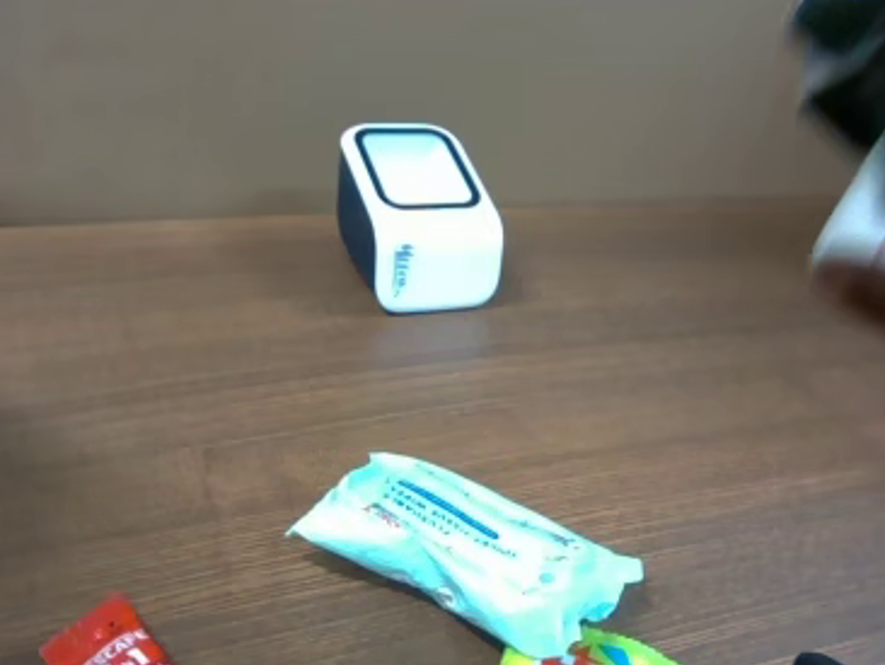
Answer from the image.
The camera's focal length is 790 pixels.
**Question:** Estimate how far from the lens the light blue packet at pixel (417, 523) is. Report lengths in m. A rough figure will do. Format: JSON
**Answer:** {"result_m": 0.32}

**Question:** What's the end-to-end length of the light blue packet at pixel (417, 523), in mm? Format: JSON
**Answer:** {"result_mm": 120}

